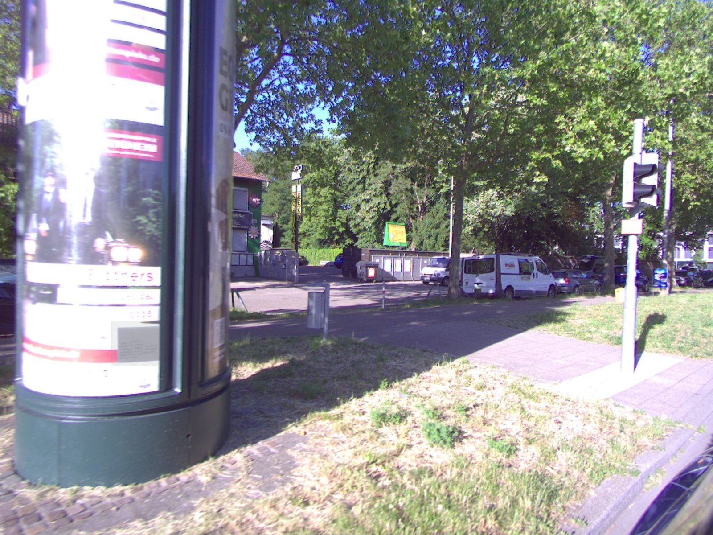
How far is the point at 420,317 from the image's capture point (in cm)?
1111

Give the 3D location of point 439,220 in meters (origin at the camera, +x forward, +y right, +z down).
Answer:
(41.48, 7.66, -4.14)

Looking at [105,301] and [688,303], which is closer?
[105,301]

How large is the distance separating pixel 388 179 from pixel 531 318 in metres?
39.1

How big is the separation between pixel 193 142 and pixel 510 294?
16.5m

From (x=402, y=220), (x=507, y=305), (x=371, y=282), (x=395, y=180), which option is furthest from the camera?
(x=402, y=220)

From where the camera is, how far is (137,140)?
2750 mm

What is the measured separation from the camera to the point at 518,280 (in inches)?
724

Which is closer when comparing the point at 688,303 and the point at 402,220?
the point at 688,303

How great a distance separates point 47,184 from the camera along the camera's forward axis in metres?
2.69

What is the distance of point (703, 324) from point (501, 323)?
4639 mm

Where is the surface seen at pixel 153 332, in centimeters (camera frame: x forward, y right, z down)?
(806, -379, 118)

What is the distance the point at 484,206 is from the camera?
3526cm

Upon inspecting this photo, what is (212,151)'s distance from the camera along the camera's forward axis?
3085 mm

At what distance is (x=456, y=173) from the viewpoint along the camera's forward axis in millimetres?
15330

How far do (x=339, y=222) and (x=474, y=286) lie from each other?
3402cm

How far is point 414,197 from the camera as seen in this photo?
141ft

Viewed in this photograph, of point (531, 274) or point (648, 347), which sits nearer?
point (648, 347)

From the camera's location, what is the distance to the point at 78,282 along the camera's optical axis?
2.70 meters

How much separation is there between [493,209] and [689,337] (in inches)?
1135

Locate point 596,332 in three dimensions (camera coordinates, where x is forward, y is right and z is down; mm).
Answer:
(9504, 4951, 1301)

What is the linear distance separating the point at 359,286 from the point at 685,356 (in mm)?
18950

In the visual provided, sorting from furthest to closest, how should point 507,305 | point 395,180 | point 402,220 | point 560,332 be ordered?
point 402,220, point 395,180, point 507,305, point 560,332
